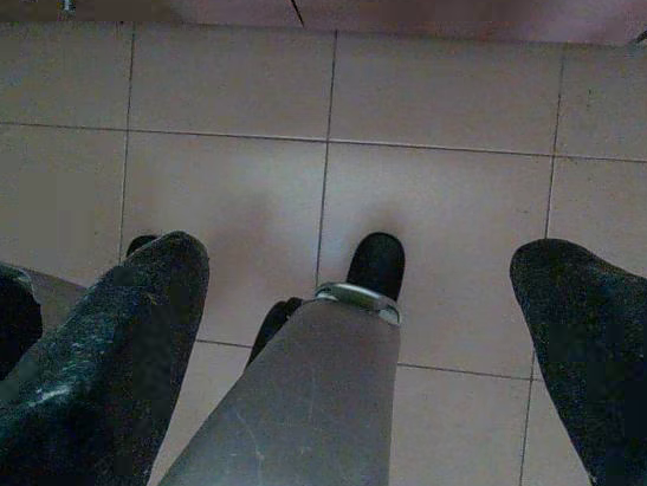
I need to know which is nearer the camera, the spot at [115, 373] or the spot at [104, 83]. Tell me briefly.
It looks like the spot at [115, 373] is nearer.

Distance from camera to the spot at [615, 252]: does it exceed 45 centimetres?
yep

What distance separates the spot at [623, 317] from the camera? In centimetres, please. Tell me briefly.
That's 6.9 centimetres.

